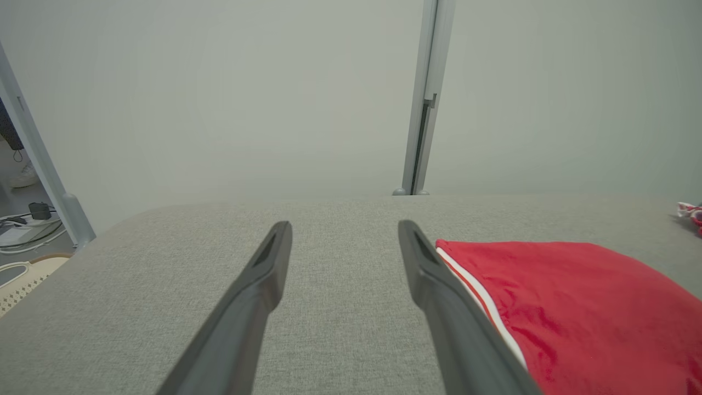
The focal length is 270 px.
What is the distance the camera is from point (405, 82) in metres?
0.667

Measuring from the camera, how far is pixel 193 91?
2.110 feet

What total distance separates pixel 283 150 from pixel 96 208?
1.974 feet

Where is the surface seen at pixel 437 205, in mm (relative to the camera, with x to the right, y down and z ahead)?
(139, -6, 436)

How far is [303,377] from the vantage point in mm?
190

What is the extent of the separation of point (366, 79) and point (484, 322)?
0.689m

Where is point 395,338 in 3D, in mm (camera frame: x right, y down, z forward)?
(36, 106, 217)

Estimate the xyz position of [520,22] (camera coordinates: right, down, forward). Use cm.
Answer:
(39.2, -43.4, 60.0)

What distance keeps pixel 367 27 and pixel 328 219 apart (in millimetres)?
489

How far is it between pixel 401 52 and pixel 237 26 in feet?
1.248

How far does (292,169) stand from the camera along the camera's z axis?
757mm

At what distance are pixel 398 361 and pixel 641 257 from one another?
1.155ft

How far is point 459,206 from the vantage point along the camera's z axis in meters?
0.437

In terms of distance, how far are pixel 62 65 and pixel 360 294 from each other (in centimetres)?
88.0

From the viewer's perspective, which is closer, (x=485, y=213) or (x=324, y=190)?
(x=485, y=213)

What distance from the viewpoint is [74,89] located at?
0.616 metres

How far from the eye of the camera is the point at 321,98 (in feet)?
2.206

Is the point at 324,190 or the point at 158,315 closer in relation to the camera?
the point at 158,315

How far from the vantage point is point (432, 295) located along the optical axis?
7.5 cm

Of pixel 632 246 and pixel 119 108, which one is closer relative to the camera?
pixel 632 246

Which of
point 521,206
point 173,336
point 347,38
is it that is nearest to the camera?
point 173,336

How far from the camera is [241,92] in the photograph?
65.3 cm

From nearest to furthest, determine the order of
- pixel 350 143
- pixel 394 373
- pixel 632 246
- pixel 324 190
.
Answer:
pixel 394 373
pixel 632 246
pixel 350 143
pixel 324 190
